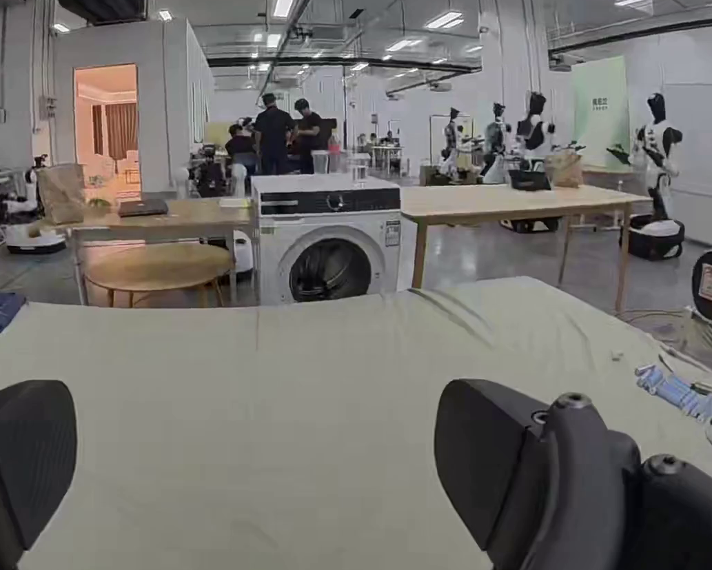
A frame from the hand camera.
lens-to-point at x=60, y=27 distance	158.4 inches
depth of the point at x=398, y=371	33.0 inches
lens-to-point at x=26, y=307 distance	34.6 inches
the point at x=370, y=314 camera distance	43.3 inches
